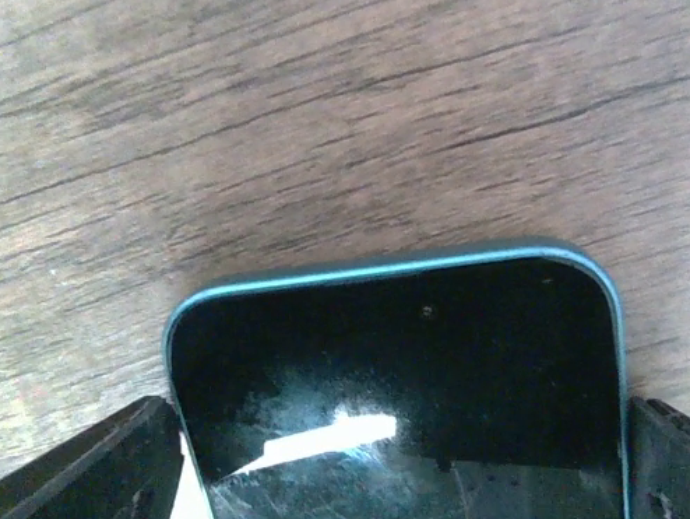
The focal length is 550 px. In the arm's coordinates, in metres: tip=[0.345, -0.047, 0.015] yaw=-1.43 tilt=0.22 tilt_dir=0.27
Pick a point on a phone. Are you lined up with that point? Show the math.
Phone: at (416, 410)
Spot straight below the gripper: (400, 432)
Offset right in the image ≈ 0.003 m
Offset up in the image ≈ 0.008 m
Image right, in the arm's axes = (cos(yaw), sin(yaw)) = (cos(-1.43), sin(-1.43)) = (0.140, -0.990)
Image up, in the arm's axes = (-sin(yaw), cos(yaw)) = (0.990, 0.140)
Move = offset right × image right + offset up × image up = 0.003 × (0.140, -0.990) + 0.008 × (0.990, 0.140) = (0.008, -0.002) m
Goal = tip + move = (0.345, -0.047) + (0.008, -0.002) = (0.353, -0.049) m
Distance to move = √(0.008² + (-0.002)²) = 0.008 m
Lined up (within 0.02 m)? 0.008 < 0.02, so yes
